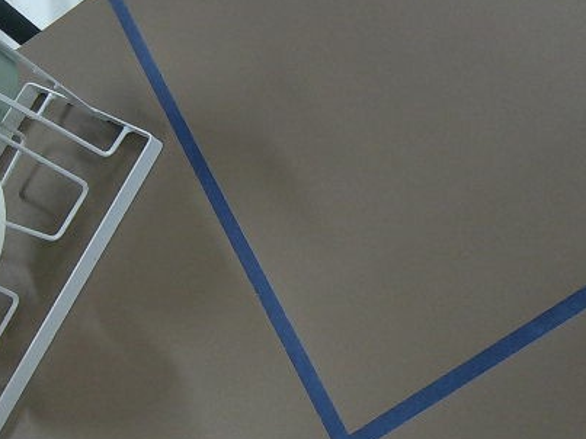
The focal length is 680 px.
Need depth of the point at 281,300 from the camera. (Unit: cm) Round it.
40 centimetres from the camera.
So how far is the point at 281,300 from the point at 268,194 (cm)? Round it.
7 centimetres or so.
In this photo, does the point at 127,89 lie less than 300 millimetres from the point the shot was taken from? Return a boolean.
False
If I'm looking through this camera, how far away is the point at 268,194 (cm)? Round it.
It's about 43 centimetres away.
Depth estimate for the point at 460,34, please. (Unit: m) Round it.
Around 0.42 metres.
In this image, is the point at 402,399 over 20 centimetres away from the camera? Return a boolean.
True
